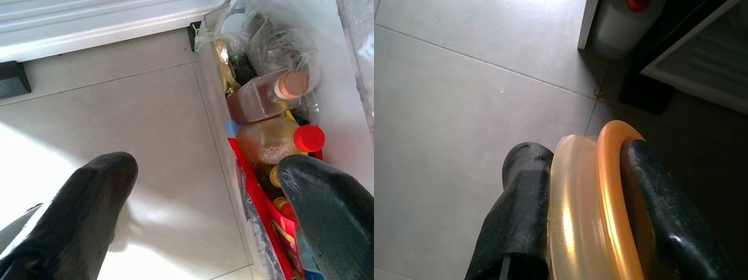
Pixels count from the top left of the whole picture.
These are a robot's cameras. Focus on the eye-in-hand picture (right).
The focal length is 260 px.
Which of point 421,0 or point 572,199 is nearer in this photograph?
point 572,199

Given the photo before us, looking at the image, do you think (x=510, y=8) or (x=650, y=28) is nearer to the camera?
(x=650, y=28)

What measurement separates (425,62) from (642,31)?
1.772 ft

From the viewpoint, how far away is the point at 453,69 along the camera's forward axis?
680 millimetres

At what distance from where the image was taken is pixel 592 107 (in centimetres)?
68.1

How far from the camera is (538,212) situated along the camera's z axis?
61 millimetres

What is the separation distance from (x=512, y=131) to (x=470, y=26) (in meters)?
0.293

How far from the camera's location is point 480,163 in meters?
0.676

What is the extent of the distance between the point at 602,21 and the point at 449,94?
41.3cm

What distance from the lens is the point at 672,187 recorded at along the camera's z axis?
6.4 cm

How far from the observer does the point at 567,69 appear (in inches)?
27.05

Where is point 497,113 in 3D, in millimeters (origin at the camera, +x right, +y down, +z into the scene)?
(-160, -68, 675)

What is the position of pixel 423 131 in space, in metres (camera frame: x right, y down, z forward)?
(-0.348, -0.020, 0.676)

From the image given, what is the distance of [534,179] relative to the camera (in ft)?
0.231

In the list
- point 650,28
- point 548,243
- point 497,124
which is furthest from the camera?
point 497,124

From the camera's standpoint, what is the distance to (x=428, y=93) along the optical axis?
67.6 centimetres

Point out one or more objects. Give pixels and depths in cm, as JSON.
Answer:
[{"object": "orange-lidded container", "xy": [606, 210], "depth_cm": 6.5}, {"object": "tiled floor", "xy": [454, 119], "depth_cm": 67.6}]

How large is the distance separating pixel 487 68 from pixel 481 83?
4.2 centimetres
